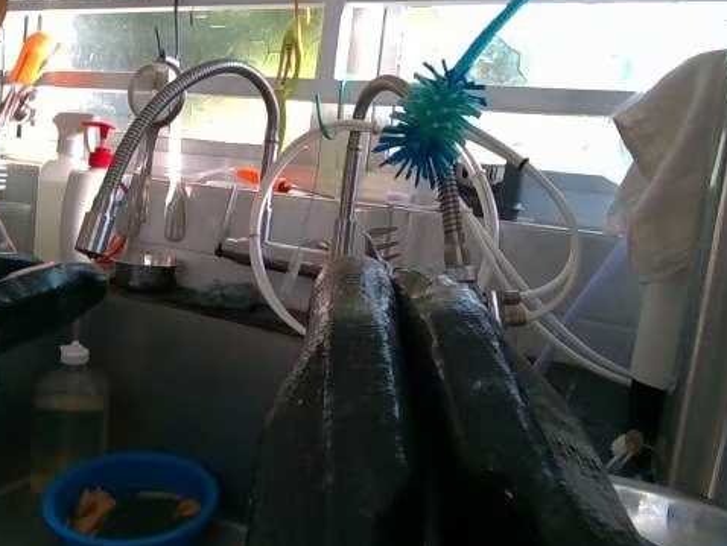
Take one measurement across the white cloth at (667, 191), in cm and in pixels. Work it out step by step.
Real size ≈ 14.8 cm
Opposite edges: (663, 277), (673, 70)
Apparent size = √((673 − 663)² + (277 − 70)²) = 207 px
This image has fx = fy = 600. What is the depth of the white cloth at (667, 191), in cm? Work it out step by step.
Distance from the camera = focal length × real size / apparent size = 600 × 14.8 / 207 = 42.9 cm
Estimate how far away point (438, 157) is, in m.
0.425
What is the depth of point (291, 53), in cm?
69.7
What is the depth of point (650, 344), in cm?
42.5
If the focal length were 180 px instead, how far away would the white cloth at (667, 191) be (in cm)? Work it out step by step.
Distance from the camera = focal length × real size / apparent size = 180 × 14.8 / 207 = 12.9 cm
